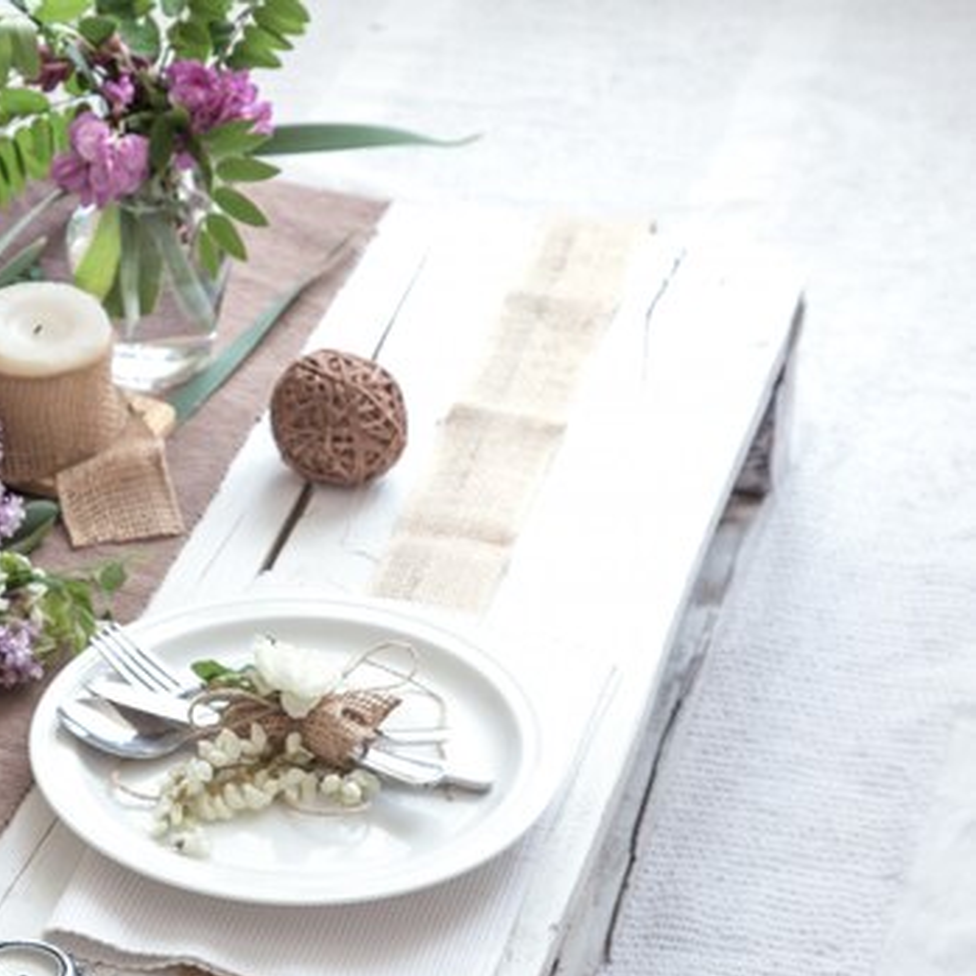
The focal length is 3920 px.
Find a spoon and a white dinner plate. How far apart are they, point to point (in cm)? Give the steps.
Spoon: pixel (177, 736), depth: about 182.4 cm
White dinner plate: pixel (286, 834), depth: about 178.1 cm
Offset in the image plane: about 6.5 cm
Depth offset = 182.4 - 178.1 = 4.3 cm
Distance = sqrt(offset in the image plane^2 + depth offset^2) = sqrt(6.5^2 + 4.3^2) = 7.8 cm
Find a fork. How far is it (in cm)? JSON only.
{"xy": [174, 686], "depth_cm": 184.3}
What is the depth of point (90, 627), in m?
1.881
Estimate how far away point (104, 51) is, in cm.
204.7
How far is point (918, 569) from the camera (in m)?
2.502
